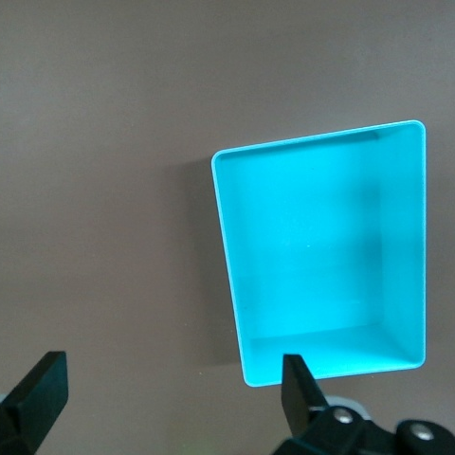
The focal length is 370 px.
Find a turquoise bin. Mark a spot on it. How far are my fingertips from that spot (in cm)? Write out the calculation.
Where the fingertips would meet: at (178, 362), depth ~ 16.4 cm
Turquoise bin: at (323, 210), depth ~ 53.2 cm
Forward = object depth - fingertip depth = 53.2 - 16.4 = 36.8 cm
Right of the fingertips ~ 18.7 cm
Down from the fingertips ~ -8.6 cm
Straight-line distance = sqrt(forward**2 + right**2 + down**2) = sqrt(36.8**2 + 18.7**2 + (-8.6)**2) = 42.2 cm
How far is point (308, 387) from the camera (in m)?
0.120
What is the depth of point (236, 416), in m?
0.626
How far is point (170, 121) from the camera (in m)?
0.509
